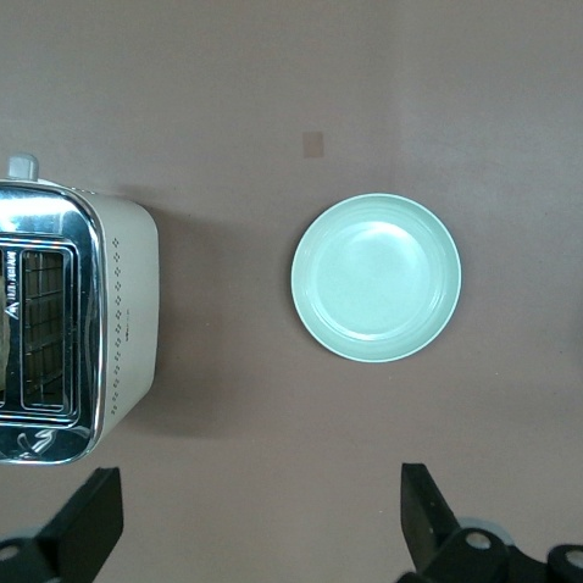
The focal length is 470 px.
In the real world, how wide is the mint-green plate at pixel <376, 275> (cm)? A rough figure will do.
approximately 20 centimeters
